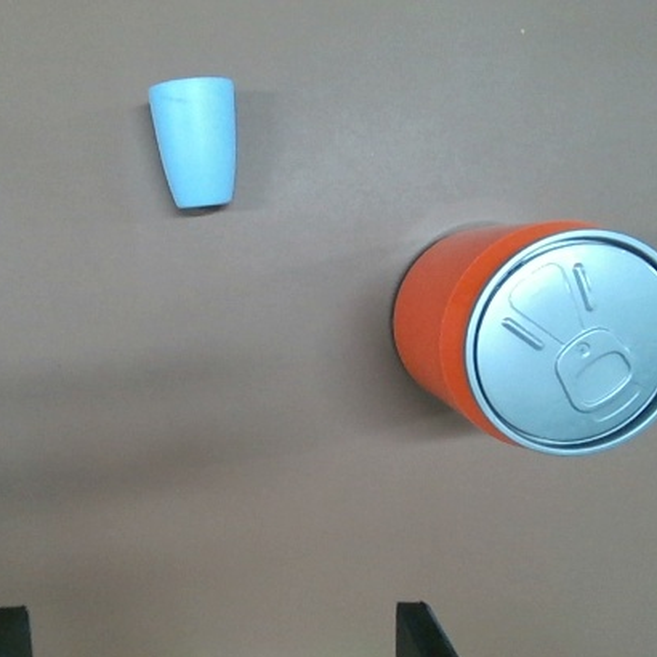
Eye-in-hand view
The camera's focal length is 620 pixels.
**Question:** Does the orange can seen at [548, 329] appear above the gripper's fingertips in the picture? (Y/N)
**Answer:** Y.

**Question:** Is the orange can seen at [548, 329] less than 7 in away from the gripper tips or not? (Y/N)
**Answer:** N.

